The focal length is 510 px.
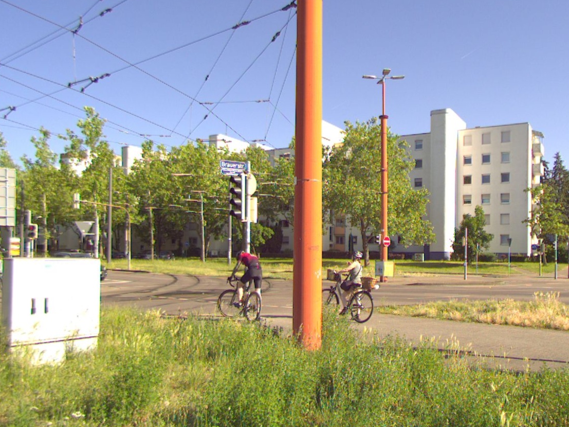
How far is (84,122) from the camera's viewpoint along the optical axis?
155ft

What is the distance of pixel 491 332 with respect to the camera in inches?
361

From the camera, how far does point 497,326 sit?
10.1 metres

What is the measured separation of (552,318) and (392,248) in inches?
2653

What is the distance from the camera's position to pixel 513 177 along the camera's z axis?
67618 mm

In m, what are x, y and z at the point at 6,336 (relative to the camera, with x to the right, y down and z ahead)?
(-3.52, 1.52, 6.77)

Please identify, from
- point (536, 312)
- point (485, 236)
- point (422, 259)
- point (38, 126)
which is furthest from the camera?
point (422, 259)

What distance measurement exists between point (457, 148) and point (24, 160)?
54241 millimetres

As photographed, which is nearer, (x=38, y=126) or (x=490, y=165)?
(x=38, y=126)

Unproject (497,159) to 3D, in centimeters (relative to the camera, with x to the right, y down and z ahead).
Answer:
(2993, -733, 6904)

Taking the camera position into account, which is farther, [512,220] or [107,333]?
[512,220]

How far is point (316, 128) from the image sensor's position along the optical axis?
7.87m

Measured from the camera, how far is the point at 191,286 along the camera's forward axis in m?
24.7

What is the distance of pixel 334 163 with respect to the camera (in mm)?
56301

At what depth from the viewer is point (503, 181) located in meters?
68.3

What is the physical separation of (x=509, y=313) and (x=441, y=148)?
61635mm

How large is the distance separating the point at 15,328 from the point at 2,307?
0.30m

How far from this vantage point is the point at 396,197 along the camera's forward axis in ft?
183

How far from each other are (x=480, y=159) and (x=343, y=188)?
97.2 ft

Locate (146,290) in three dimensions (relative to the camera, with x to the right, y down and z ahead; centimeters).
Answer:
(-582, 318, 2222)

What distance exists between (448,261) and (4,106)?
52044 mm

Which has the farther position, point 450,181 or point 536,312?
point 450,181

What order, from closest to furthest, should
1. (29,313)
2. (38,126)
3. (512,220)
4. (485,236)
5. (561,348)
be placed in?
(29,313) < (561,348) < (38,126) < (485,236) < (512,220)
